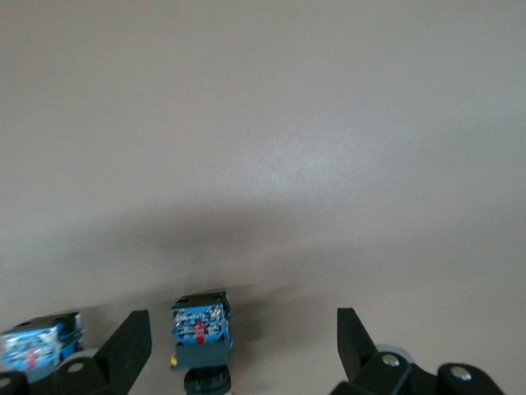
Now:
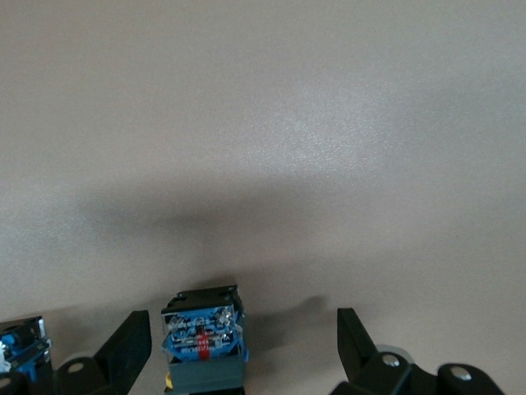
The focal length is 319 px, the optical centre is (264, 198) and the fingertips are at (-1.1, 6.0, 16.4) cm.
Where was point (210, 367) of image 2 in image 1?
[204, 349]
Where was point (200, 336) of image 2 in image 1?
[198, 326]
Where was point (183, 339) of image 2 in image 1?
[186, 328]
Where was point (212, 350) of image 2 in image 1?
[206, 337]
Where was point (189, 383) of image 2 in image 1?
[189, 360]
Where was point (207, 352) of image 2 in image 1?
[202, 338]
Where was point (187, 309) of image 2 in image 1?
[189, 306]
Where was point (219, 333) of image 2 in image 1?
[211, 325]
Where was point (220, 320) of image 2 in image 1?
[212, 315]
